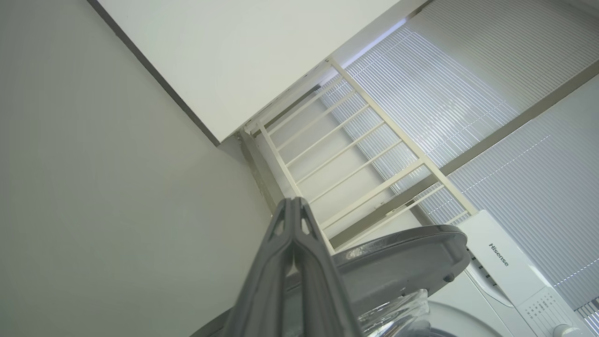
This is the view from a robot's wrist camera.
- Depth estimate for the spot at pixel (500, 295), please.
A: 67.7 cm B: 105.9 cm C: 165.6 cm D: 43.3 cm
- D
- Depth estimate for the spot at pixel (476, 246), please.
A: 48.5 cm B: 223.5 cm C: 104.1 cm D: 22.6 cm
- A
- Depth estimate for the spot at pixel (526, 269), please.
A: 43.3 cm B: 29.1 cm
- A
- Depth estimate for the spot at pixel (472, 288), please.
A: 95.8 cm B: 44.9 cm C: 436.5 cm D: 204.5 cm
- B
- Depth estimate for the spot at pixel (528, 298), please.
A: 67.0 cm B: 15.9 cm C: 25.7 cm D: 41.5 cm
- D
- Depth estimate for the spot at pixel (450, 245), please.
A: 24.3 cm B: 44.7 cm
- A
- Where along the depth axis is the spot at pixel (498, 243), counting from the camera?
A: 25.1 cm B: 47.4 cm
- B
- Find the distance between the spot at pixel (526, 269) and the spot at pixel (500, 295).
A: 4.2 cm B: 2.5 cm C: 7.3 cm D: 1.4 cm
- C
